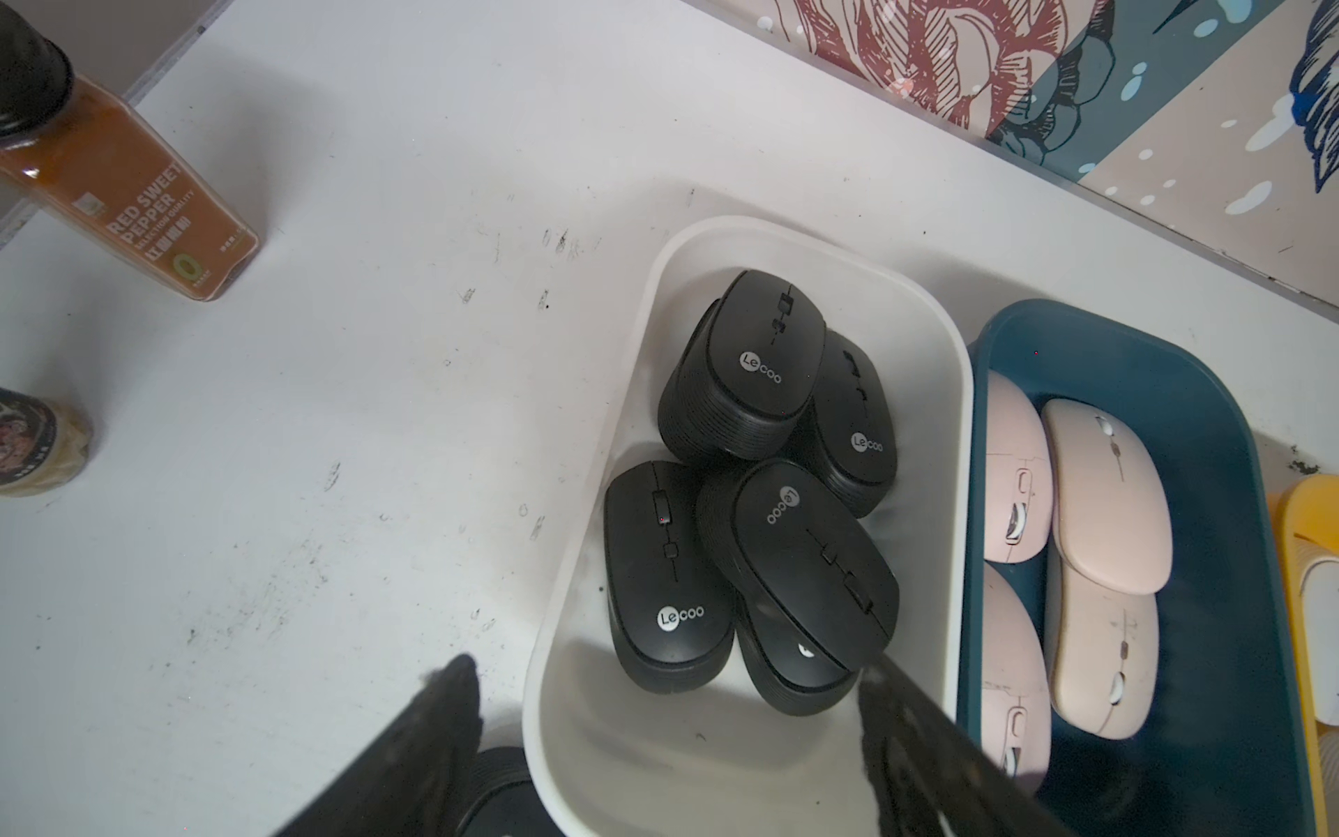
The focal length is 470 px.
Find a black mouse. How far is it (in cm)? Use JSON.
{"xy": [741, 379], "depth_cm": 20.4}
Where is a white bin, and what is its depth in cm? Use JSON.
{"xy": [699, 762], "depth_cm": 21.9}
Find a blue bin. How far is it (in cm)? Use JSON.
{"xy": [1211, 768], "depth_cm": 22.5}
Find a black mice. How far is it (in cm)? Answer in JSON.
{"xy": [671, 600], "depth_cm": 20.6}
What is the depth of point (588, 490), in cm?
18.0
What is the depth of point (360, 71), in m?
0.287
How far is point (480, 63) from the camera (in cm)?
30.5
